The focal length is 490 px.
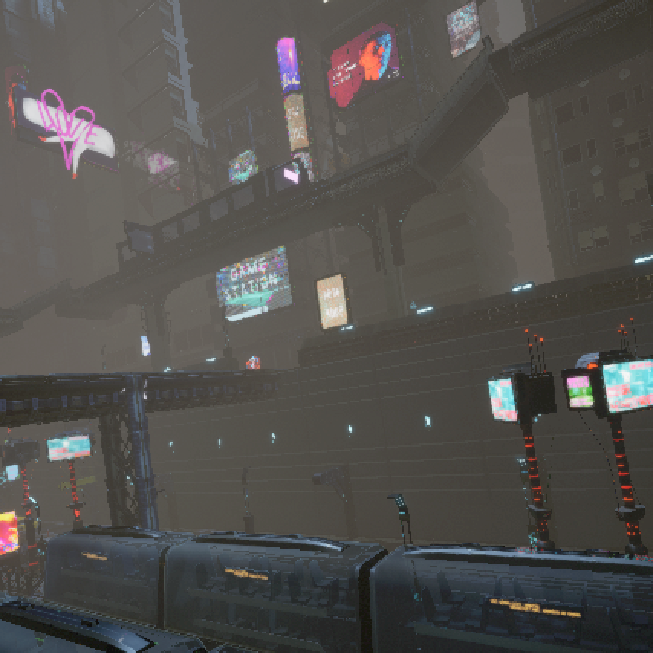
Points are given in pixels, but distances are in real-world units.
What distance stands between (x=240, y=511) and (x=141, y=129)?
56.7 m

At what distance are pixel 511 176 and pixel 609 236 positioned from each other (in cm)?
5273

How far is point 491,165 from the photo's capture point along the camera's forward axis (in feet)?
278

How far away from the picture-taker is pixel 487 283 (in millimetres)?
41803

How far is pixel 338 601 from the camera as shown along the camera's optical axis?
46.8 feet

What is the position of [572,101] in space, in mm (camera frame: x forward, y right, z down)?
(36524, 16604, -14995)

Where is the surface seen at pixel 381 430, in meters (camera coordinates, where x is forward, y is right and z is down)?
(31.55, 3.51, 6.89)

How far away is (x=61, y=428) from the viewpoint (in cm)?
5100

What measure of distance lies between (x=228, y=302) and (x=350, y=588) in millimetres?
41839

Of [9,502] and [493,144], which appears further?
[493,144]

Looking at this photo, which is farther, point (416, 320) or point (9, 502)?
point (9, 502)

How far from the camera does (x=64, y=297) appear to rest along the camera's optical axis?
162 ft

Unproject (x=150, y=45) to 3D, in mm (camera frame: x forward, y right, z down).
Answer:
(69263, -23913, -37303)

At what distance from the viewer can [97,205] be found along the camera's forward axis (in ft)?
245

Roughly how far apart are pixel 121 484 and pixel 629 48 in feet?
121

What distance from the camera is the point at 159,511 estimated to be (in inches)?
1669

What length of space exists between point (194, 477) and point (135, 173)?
48022 mm

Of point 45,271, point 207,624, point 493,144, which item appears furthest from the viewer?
point 493,144

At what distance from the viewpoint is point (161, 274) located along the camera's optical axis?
150 feet

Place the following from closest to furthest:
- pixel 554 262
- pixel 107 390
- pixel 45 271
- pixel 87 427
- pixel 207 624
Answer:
pixel 207 624 → pixel 107 390 → pixel 554 262 → pixel 87 427 → pixel 45 271

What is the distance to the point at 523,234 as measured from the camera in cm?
8184

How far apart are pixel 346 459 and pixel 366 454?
1568mm
